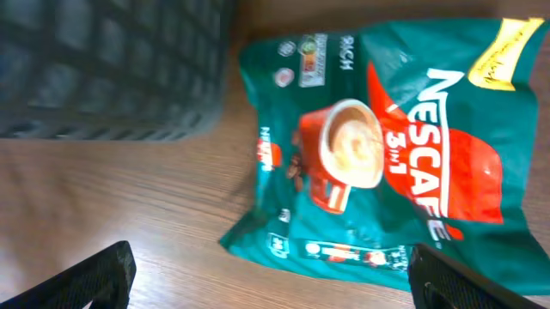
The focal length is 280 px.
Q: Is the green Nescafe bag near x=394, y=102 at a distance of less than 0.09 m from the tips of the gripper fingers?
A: No.
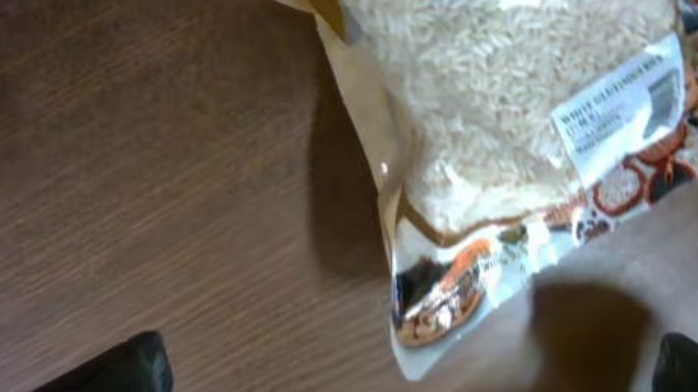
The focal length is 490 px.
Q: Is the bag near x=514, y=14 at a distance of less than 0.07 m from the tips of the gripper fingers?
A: No.
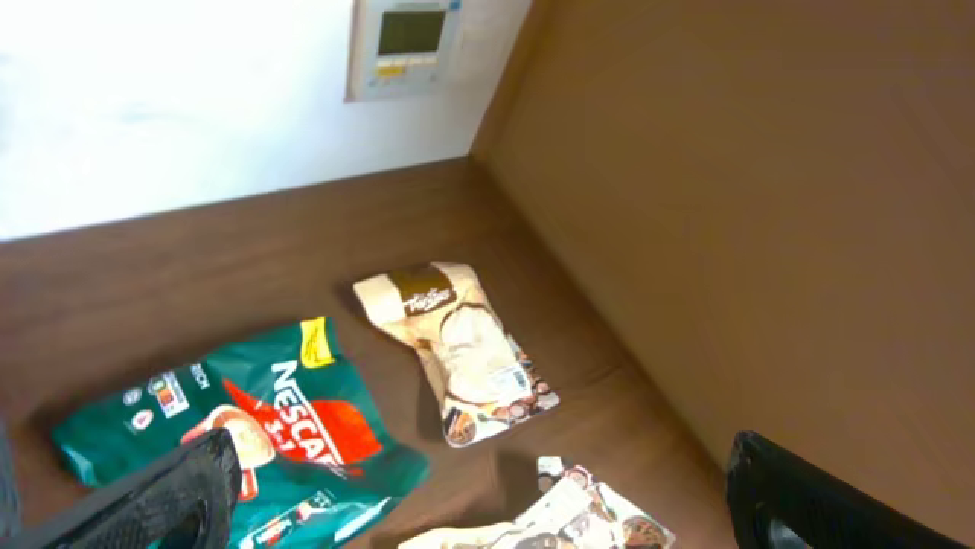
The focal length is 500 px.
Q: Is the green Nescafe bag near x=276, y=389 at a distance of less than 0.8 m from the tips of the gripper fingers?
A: Yes.
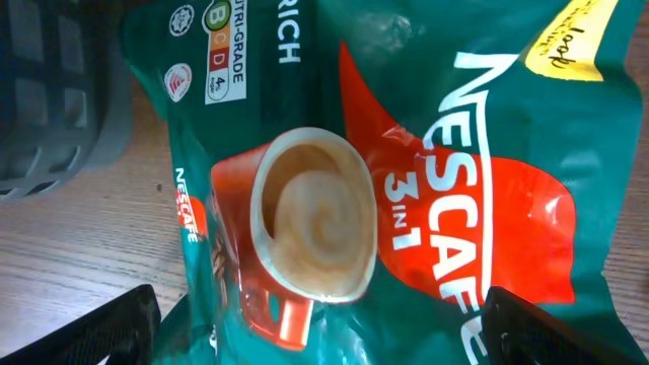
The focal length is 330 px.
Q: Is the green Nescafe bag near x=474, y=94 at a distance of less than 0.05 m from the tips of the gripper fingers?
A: No.
